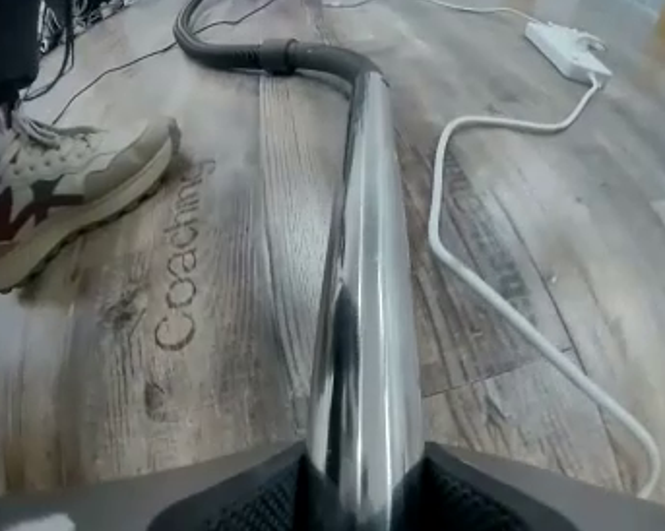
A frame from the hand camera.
<question>How much farther away does pixel (545, 86) sit than pixel (594, 415)?</question>
<answer>204 mm</answer>
<question>Estimate how far from the lens pixel (609, 202) is.</question>
<answer>218 mm</answer>
<question>In this picture, how far from the camera is pixel (243, 406)?</question>
<answer>170 mm</answer>
<question>I'd like the distance from the camera to pixel (198, 82).</question>
<answer>437 mm</answer>
<question>Is it more than 400 mm from the camera to pixel (121, 367)? (yes/no)</question>
<answer>no</answer>
<question>Camera-to-pixel (121, 433) range?</question>
<answer>169 mm</answer>
